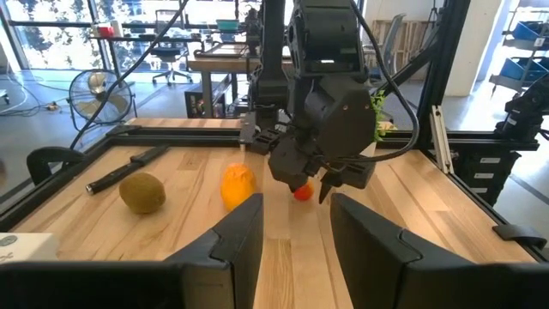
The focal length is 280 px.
Question: To put the kiwi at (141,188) where the fruit at (238,178) is, should it go right or left in the photo?
A) right
B) left
Answer: A

Question: I'm curious, is the kiwi narrower than 1.8 in?
A) No
B) Yes
Answer: A

